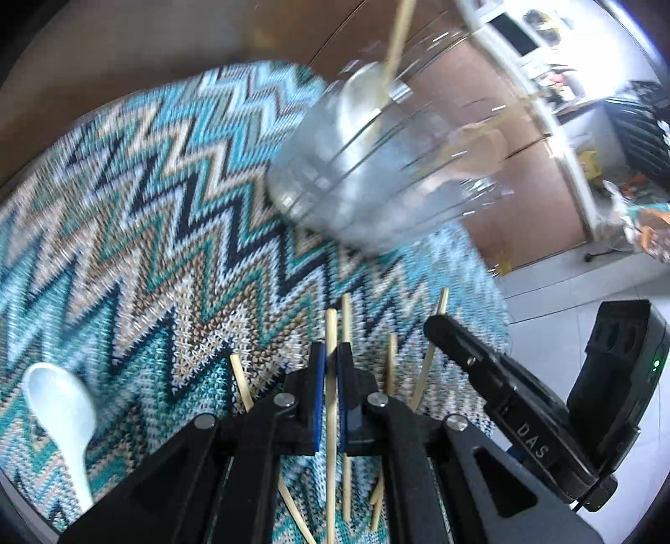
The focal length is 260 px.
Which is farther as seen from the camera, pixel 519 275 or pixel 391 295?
pixel 519 275

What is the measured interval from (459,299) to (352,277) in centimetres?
18.0

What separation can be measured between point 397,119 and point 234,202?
125 mm

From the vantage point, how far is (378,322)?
0.218m

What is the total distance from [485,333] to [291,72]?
1.526 feet

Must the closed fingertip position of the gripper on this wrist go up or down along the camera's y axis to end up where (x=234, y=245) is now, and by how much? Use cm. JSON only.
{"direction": "up", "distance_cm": 6.0}

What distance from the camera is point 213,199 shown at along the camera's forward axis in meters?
0.164

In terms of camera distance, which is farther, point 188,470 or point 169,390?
point 169,390

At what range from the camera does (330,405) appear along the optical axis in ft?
0.382

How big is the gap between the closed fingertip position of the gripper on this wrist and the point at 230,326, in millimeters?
65

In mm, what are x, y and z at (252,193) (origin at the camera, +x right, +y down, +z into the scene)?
(-61, -68, 184)

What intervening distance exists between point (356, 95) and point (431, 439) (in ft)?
0.555

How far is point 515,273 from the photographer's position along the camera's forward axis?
2.963ft

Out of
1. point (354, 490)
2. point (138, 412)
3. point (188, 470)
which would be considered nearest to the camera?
point (188, 470)

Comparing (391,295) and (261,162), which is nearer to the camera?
(261,162)

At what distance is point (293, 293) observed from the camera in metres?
0.181

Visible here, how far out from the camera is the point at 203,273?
0.148m

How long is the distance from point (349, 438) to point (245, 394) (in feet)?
0.307

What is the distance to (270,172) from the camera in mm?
183

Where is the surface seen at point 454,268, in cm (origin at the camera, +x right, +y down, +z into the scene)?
(17.1, -1.8, 32.5)

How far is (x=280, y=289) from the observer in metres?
0.176

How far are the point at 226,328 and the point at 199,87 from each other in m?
0.233

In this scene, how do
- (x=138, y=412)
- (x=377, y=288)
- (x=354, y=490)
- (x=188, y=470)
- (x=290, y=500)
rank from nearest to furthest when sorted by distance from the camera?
(x=188, y=470) → (x=138, y=412) → (x=290, y=500) → (x=354, y=490) → (x=377, y=288)

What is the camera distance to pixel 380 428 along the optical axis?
0.230 feet

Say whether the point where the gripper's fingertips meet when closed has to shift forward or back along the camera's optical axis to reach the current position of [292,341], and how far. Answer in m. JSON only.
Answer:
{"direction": "forward", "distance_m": 0.039}

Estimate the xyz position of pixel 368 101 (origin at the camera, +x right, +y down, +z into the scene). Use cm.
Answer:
(2.2, -10.4, 12.1)

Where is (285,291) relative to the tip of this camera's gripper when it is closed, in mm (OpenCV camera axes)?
(-32, -28, 47)
